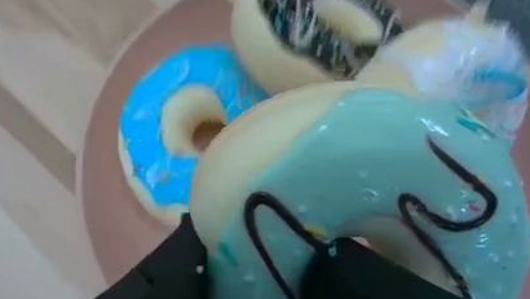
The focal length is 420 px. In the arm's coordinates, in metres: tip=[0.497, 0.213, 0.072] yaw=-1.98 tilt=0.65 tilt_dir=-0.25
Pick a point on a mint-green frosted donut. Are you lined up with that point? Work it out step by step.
Mint-green frosted donut: at (365, 181)
Going straight down, the gripper lands at: (252, 231)
Offset right in the image ≈ 0.023 m
Offset up in the image ≈ 0.005 m
Image right, in the arm's axes = (cos(yaw), sin(yaw)) = (cos(-1.98), sin(-1.98)) = (-0.398, -0.917)
Image up, in the arm's axes = (-sin(yaw), cos(yaw)) = (0.917, -0.398)
Move = offset right × image right + offset up × image up = 0.023 × (-0.398, -0.917) + 0.005 × (0.917, -0.398) = (-0.005, -0.023) m
New position = tip + move = (0.497, 0.213) + (-0.005, -0.023) = (0.492, 0.190) m
Distance to move = √((-0.005)² + (-0.023)²) = 0.024 m
Lined up (within 0.02 m)? 0.024 ≥ 0.02, so no
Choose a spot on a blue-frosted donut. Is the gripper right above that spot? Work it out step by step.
Blue-frosted donut: at (172, 128)
Going straight down, the gripper lands at: (252, 231)
Offset right in the image ≈ -0.032 m
Offset up in the image ≈ 0.046 m
Image right, in the arm's axes = (cos(yaw), sin(yaw)) = (cos(-1.98), sin(-1.98)) = (-0.398, -0.917)
Image up, in the arm's axes = (-sin(yaw), cos(yaw)) = (0.917, -0.398)
Move = offset right × image right + offset up × image up = -0.032 × (-0.398, -0.917) + 0.046 × (0.917, -0.398) = (0.055, 0.011) m
New position = tip + move = (0.497, 0.213) + (0.055, 0.011) = (0.552, 0.224) m
Distance to move = √(0.055² + 0.011²) = 0.056 m
Lined up (within 0.02 m)? 0.056 ≥ 0.02, so no
